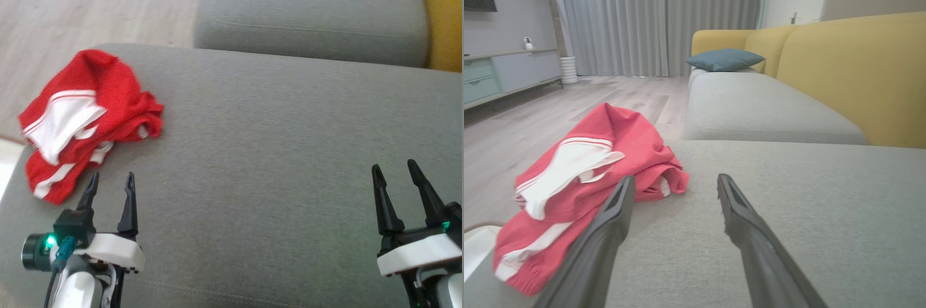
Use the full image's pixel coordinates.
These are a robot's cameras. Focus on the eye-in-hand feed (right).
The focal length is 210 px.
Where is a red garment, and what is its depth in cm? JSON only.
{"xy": [641, 136], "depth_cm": 31.6}
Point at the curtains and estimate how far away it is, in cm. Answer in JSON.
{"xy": [658, 38], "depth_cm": 338.1}
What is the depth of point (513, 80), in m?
2.00
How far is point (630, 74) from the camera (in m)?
3.70
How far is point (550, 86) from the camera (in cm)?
296.7
